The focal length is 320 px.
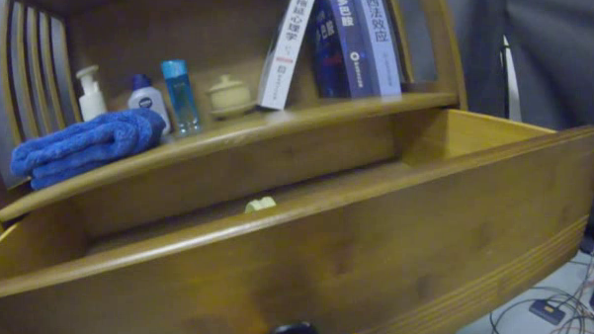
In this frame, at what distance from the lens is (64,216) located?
0.327 m

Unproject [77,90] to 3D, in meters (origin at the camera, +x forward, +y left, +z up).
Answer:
(0.510, 0.423, 0.193)

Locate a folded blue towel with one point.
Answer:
(85, 146)

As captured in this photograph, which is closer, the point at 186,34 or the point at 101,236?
the point at 101,236

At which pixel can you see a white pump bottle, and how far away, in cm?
[92,93], 47.2 cm

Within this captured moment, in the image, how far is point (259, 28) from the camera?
59.9cm

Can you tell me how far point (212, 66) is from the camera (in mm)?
595

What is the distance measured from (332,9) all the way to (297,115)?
219 millimetres

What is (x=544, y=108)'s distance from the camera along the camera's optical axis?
2.807 ft

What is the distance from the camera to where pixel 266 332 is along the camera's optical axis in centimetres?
13.3

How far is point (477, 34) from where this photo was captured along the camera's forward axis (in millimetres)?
800

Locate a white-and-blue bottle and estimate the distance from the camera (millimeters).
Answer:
(148,95), 511 millimeters

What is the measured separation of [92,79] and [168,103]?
6.35 inches

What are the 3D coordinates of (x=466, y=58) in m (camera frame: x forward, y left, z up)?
(0.806, -0.478, 0.386)

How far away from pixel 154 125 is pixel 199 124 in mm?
192

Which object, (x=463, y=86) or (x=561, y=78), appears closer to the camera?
(x=463, y=86)

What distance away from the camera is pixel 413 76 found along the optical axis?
1.405 feet

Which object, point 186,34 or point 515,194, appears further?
point 186,34

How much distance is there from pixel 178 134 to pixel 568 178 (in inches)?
18.41

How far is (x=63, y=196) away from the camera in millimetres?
255

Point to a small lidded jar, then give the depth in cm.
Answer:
[228, 95], 50.9 cm
